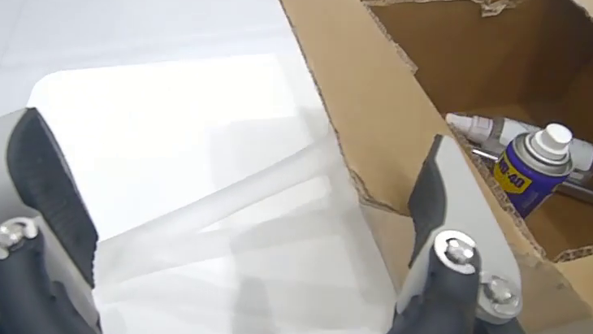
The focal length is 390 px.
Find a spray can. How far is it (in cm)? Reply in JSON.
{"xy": [535, 162], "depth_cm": 27.6}
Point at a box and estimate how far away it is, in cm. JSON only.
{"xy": [492, 15], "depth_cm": 35.2}
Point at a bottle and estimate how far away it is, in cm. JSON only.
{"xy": [492, 132], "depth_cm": 39.1}
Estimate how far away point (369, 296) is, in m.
0.316
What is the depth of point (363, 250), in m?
0.344
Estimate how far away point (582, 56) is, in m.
0.404
